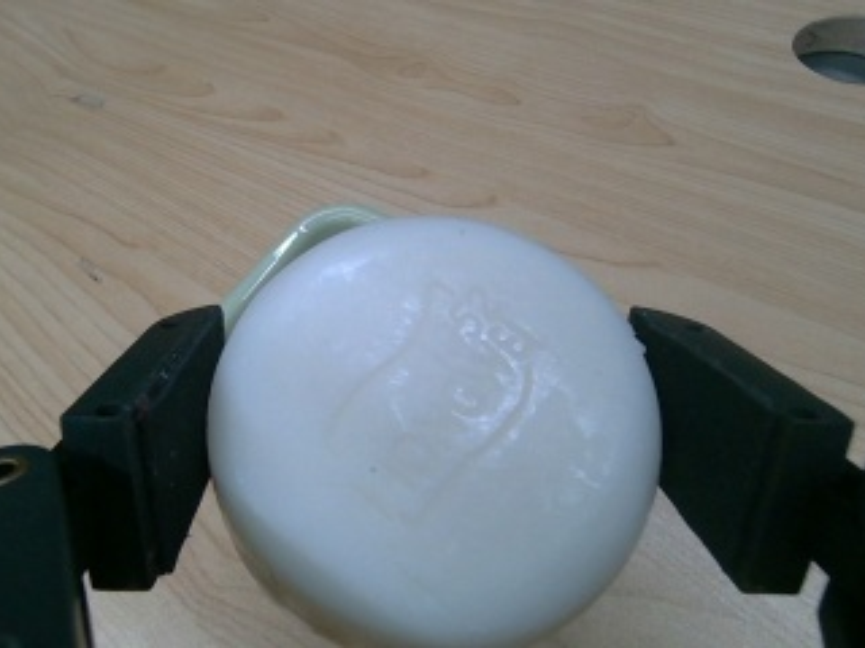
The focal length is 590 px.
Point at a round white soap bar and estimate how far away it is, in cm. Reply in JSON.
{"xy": [433, 409], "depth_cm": 7.6}
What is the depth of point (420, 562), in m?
0.071
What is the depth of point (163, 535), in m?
0.073
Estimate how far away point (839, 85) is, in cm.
24.2
